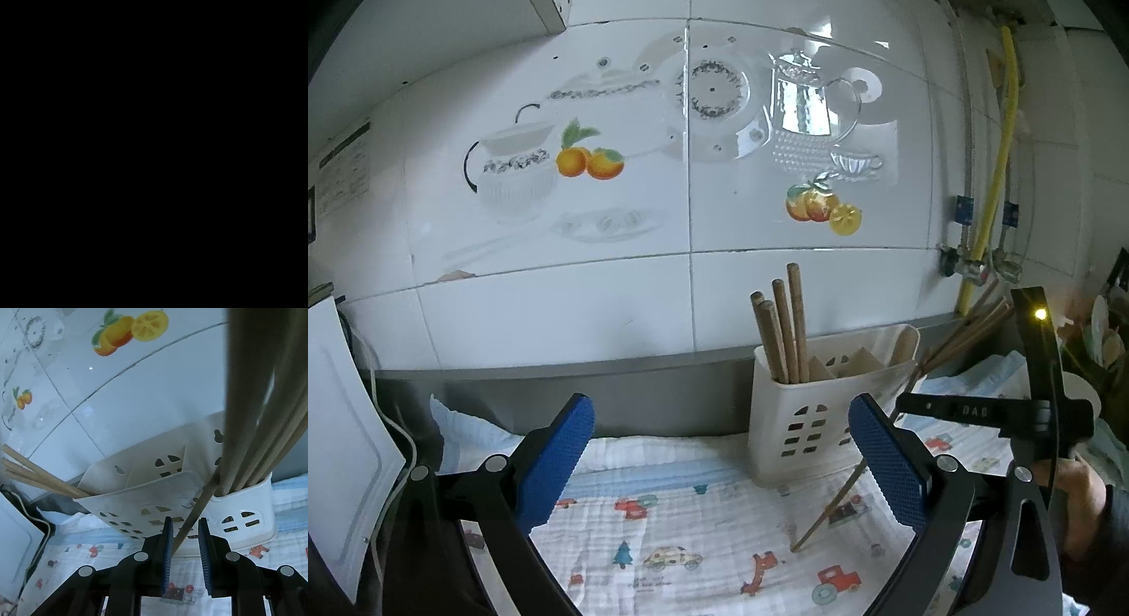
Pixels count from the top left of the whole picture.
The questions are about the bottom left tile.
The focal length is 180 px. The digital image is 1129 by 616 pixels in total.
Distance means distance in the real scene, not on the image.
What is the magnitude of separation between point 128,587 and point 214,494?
0.289 ft

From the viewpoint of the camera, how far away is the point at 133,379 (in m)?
0.21

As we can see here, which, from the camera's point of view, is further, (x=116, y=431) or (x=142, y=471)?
(x=116, y=431)

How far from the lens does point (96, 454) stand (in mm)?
310

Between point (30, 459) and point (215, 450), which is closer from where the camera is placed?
point (215, 450)

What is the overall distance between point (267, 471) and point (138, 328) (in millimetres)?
199

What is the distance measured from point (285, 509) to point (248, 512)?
9.3 cm

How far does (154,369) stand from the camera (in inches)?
7.72

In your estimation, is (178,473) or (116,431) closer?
(178,473)

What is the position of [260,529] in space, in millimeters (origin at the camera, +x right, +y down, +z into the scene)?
(105, 67, 149)

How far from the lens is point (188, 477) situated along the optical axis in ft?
0.38

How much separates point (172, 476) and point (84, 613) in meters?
0.09

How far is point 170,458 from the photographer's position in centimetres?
18.9

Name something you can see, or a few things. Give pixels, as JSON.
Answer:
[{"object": "leaning chopstick", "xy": [192, 521]}]

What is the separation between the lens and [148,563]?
0.242 ft

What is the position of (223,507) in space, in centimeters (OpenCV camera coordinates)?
(5.5, 3.6, 13.2)

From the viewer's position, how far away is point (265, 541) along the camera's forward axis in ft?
0.53

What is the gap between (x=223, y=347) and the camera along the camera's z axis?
6.18 inches
